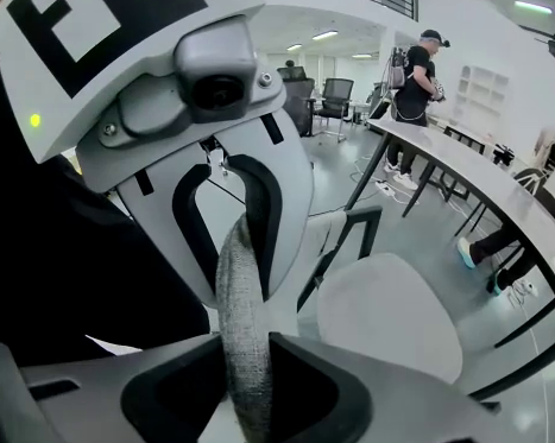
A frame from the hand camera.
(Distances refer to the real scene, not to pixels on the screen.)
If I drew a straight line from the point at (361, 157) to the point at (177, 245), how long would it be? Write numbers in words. Nine feet.
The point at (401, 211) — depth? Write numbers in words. Five feet.
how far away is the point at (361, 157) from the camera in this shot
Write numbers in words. Eight feet.
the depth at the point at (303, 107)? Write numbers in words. Six feet.
